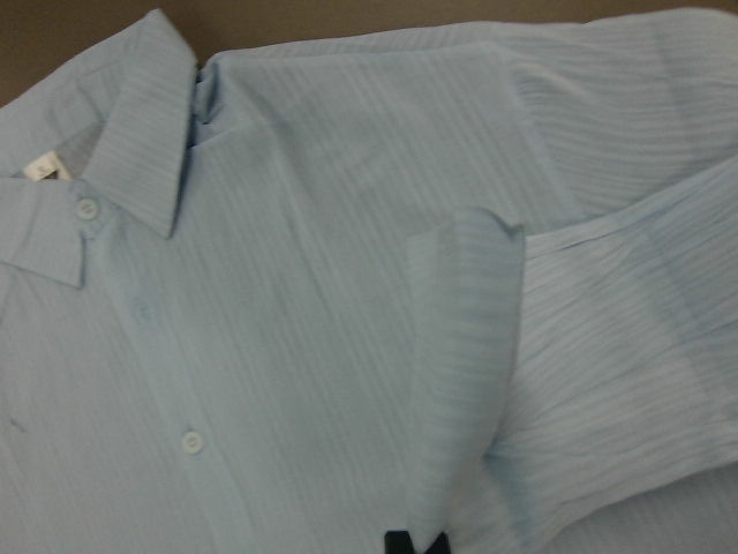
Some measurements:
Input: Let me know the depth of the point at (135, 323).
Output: 312 mm
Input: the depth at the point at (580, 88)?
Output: 258 mm
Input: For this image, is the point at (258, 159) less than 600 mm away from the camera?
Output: yes
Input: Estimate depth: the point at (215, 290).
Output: 302 mm
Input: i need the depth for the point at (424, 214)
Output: 275 mm
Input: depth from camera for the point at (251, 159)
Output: 293 mm
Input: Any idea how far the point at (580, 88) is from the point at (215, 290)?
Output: 218 mm
